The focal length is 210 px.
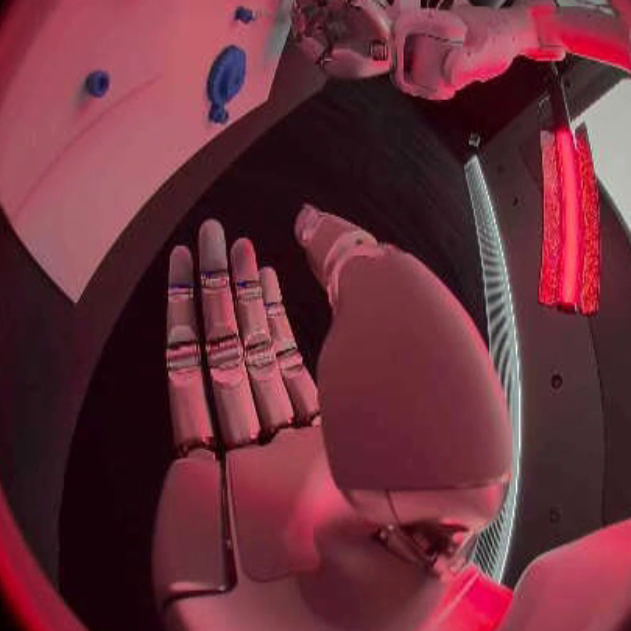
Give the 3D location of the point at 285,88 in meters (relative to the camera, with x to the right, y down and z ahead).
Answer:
(-0.072, -0.392, 0.348)

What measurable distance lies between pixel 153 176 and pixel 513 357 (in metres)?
1.70

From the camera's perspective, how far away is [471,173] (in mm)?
2048

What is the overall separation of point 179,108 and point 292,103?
0.41 m

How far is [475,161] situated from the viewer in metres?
2.03

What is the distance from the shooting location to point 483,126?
1778 mm

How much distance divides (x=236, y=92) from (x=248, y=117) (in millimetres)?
135

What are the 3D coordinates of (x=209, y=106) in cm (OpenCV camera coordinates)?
(-13.3, -19.8, 18.6)

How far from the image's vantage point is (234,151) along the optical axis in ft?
1.09

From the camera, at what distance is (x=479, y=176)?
190.8 cm

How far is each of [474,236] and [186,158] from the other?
2.20m

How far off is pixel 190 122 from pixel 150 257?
0.16m

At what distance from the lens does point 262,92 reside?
0.27 meters

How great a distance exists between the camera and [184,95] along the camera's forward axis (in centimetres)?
14.1

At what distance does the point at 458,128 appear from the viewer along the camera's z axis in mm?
1985

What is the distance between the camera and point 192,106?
161 millimetres

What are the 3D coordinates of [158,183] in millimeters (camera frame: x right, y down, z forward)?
(-180, -116, 182)
